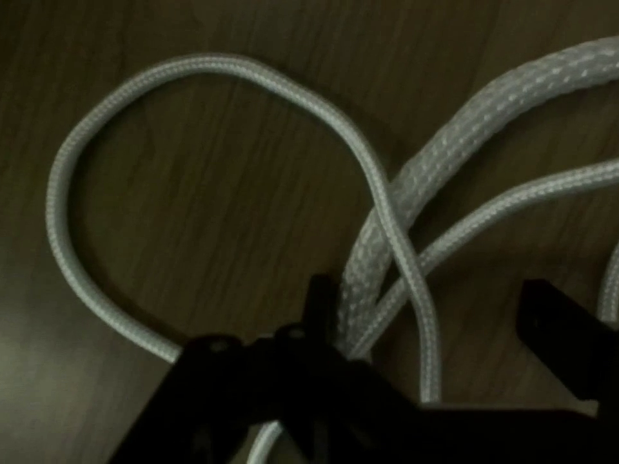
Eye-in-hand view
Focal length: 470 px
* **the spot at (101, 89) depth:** 167 millimetres
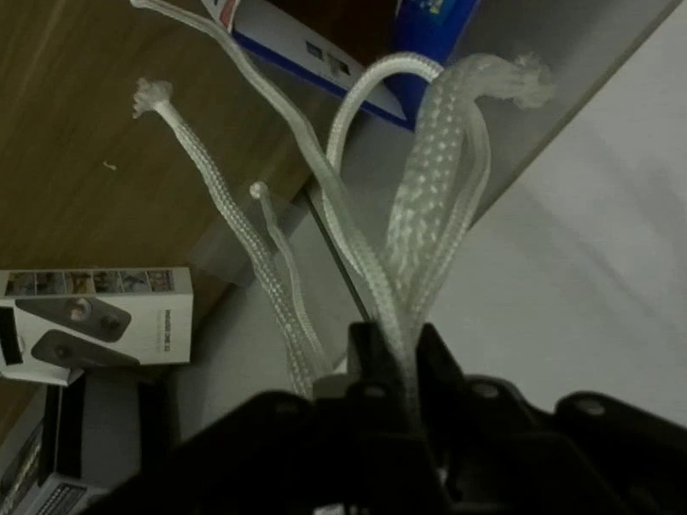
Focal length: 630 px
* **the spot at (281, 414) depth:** 115 millimetres
